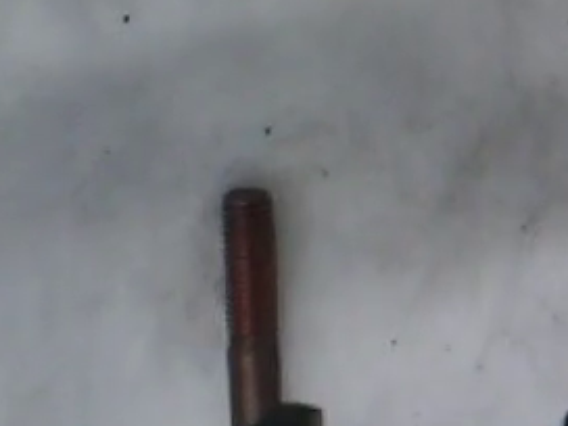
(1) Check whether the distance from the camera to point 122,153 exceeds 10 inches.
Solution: Nope.
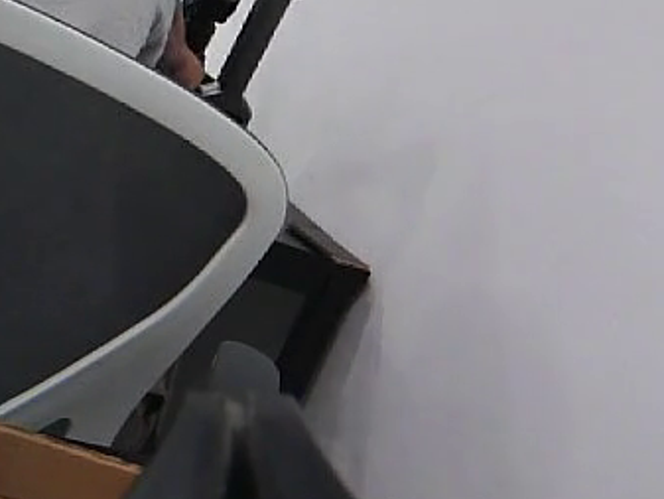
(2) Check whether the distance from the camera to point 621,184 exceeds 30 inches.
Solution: Yep.
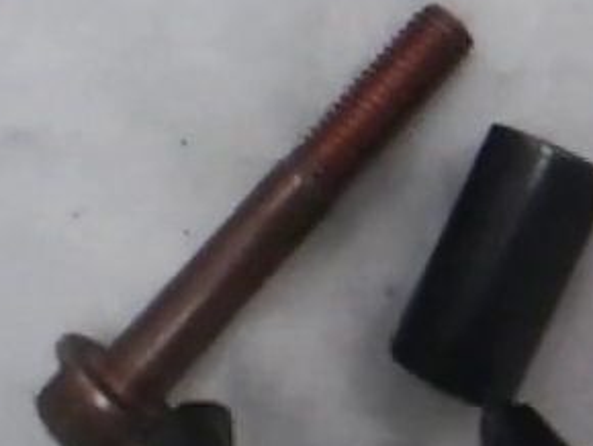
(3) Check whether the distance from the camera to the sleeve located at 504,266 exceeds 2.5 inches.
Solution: Yep.
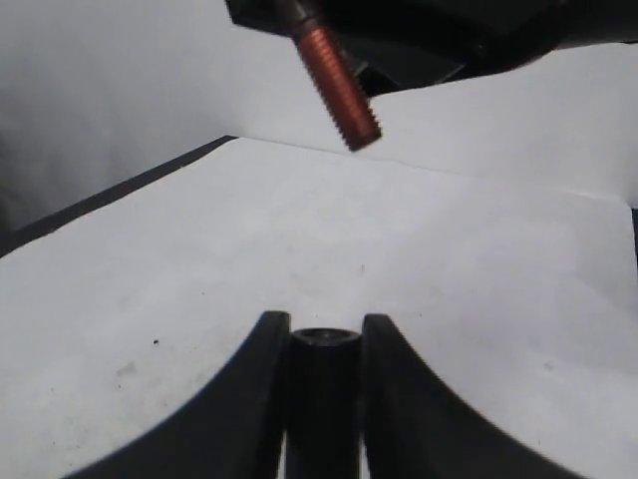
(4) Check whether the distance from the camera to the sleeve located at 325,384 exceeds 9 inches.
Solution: Nope.
